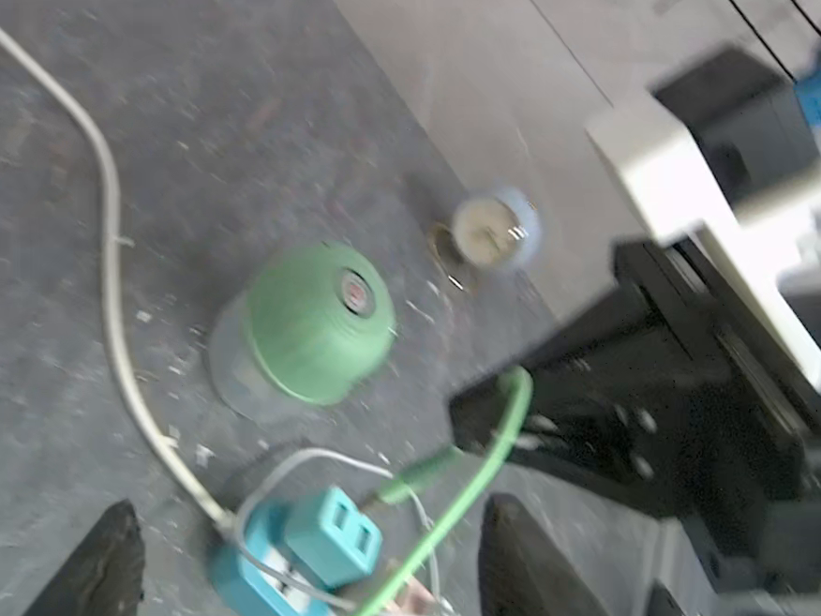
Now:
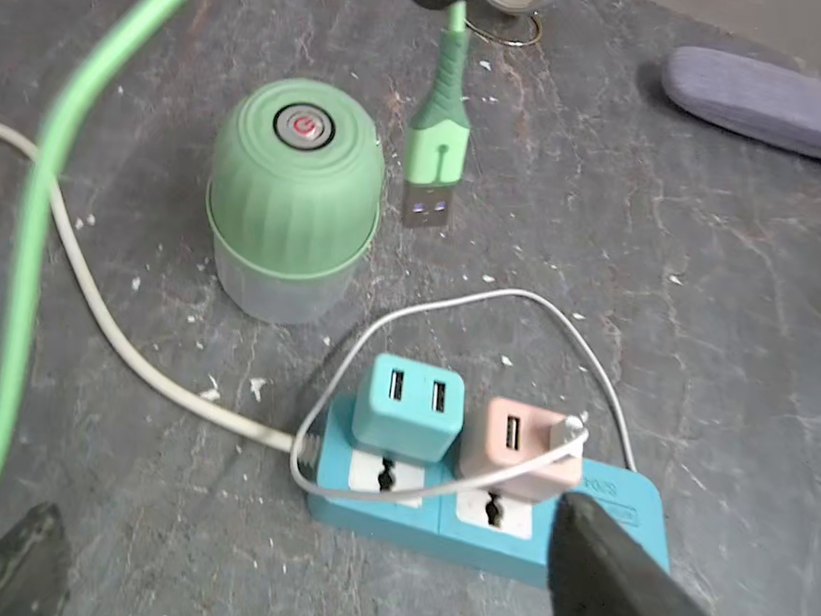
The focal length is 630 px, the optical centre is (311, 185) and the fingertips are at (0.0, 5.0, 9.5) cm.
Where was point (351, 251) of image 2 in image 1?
[333, 395]
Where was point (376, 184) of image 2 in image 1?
[374, 360]
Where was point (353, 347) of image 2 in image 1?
[285, 461]
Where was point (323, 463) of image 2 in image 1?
[247, 545]
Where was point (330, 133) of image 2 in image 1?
[369, 308]
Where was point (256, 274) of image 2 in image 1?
[260, 372]
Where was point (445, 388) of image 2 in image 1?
[368, 535]
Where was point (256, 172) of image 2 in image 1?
[316, 309]
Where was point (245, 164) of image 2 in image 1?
[310, 297]
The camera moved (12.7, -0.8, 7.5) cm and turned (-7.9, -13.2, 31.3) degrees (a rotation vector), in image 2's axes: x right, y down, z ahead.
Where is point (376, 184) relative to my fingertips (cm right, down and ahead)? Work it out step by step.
Match in image 1: (374, 360)
Lens distortion: small
With the camera's turn undone = (374, 360) rotated by (7.9, 13.2, -31.3) degrees = (580, 182)
Shift in x = 580 - 376 = 204 px
Pixels from centre = 580 - 311 = 269 px
Depth = (focal length × move right - pixels from centre × move ahead) / shift = (630 × 12.7 - 269 × 7.5) / 204 = (8001 - 2017.5) / 204 = 5983.5 / 204 = 29.3 cm
Right of the camera = (x - centre x) × depth / focal length = (376 - 311) × 29.3 / 630 = 3.0 cm
Down from the camera = (y - centre y) × depth / focal length = (184 - 185) × 29.3 / 630 = 0.0 cm
From the fingertips = (right, down, depth) - fingertips = (3.0, 0.0, 29.3) - (0.0, 5.0, 9.5) = (3.0, -5.0, 19.8) cm
Between the fingers? no
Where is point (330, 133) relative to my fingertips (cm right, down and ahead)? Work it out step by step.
Match in image 1: (369, 308)
Lens distortion: small
With the camera's turn undone = (369, 308) rotated by (7.9, 13.2, -31.3) degrees = (548, 138)
Shift in x = 548 - 330 = 218 px
Pixels from centre = 548 - 311 = 237 px
Depth = (focal length × move right - pixels from centre × move ahead) / shift = (630 × 12.7 - 237 × 7.5) / 218 = (8001 - 1777.5) / 218 = 6223.5 / 218 = 28.5 cm
Right of the camera ≈ 0.9 cm
Down from the camera ≈ -2.2 cm
From the fingertips = (right, down, depth) - fingertips = (0.9, -2.2, 28.5) - (0.0, 5.0, 9.5) = (0.9, -7.2, 19.0) cm
Between the fingers? no
